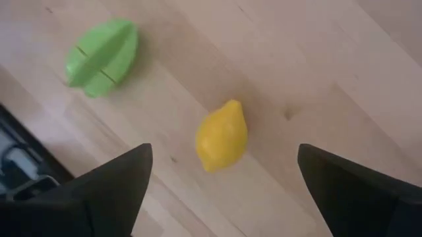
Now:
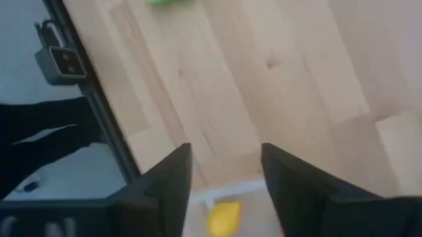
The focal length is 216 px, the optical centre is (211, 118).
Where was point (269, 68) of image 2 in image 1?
[288, 118]
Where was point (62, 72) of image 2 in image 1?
hidden
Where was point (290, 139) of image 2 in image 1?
hidden
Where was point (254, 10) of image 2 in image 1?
[234, 48]
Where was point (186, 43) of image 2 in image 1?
[163, 121]
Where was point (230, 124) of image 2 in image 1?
[260, 204]
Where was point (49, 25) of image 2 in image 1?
[10, 155]
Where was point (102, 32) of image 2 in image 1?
[68, 139]
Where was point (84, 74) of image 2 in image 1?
hidden
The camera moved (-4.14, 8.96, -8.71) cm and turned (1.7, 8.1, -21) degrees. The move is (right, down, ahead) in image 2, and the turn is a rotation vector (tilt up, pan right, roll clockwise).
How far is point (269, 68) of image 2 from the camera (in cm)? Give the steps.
Same point in image 1: (288, 118)
Lens distortion: small
Corrected for the turn = (288, 118) rotated by (-1.7, -8.1, 21) degrees = (250, 145)
Shift in y = 145 - 68 = 77 px
Pixels from centre = 145 - 118 = 27 px
Depth = (focal length * move down - pixels from centre * move ahead) / shift = (216 * 8.96 - 27 * (-8.71)) / 77 = (1935.36 - (-235.17)) / 77 = 2170.53 / 77 = 28.2 cm
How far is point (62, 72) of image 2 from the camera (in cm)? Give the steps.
Same point in image 1: hidden, so can't triangulate
Estimated depth ≈ 27.7 cm
